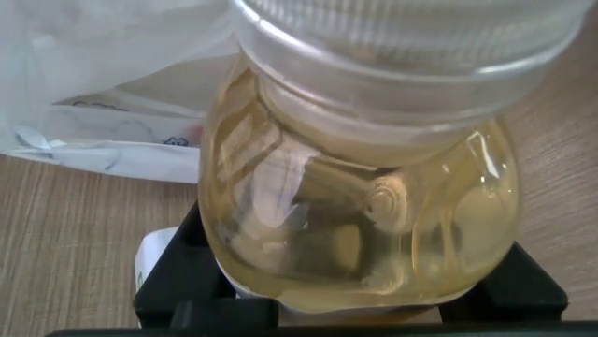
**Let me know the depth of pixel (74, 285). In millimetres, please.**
Maybe 177 mm.

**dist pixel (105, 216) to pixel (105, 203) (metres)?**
I get 0.010 m.

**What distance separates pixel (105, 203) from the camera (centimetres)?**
Around 20.7 cm.

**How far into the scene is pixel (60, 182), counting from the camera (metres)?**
Approximately 0.202 m.

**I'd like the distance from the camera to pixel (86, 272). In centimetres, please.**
It's roughly 18.3 cm from the lens.

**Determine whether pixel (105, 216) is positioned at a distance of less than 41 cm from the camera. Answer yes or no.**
Yes.

